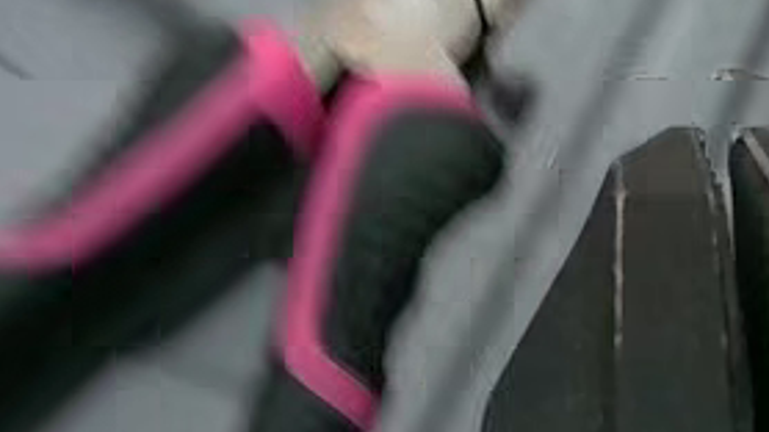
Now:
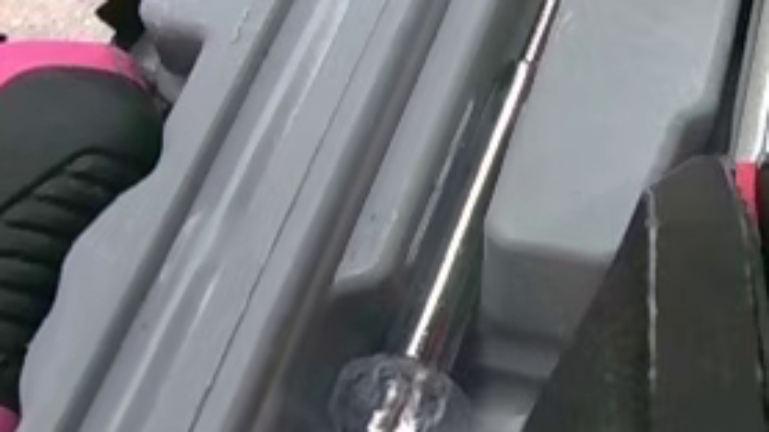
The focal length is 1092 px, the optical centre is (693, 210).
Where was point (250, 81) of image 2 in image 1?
[581, 126]
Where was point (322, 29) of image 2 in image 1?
[644, 87]
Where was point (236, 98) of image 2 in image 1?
[570, 139]
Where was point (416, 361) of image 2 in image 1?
hidden
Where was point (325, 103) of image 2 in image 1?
hidden
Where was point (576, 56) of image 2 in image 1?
out of view
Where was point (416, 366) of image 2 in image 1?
hidden
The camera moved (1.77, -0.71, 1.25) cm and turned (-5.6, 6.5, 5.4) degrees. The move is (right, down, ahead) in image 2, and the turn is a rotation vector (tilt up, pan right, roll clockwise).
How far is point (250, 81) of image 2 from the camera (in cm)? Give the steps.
Match in image 1: (581, 126)
Lens distortion: small
With the camera's turn undone = (581, 126) rotated by (5.6, -6.5, -5.4) degrees = (439, 32)
Disparity in x = 439 − 250 = 189 px
Pixels from centre = 439 − 693 = -254 px
Depth = (focal length × move right − pixels from centre × move ahead) ÷ disparity = (1092 × 1.77 − (-254) × 1.25) ÷ 189 = (1932.84 − (-317.5)) ÷ 189 = 2250.34 ÷ 189 = 11.9 cm
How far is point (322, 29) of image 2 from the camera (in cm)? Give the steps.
Match in image 1: (644, 87)
Lens distortion: small
With the camera's turn undone = (644, 87) rotated by (5.6, -6.5, -5.4) degrees = (500, -14)
Disparity in x = 500 − 322 = 178 px
Pixels from centre = 500 − 693 = -193 px
Depth = (focal length × move right − pixels from centre × move ahead) ÷ disparity = (1092 × 1.77 − (-193) × 1.25) ÷ 178 = (1932.84 − (-241.25)) ÷ 178 = 2174.09 ÷ 178 = 12.2 cm
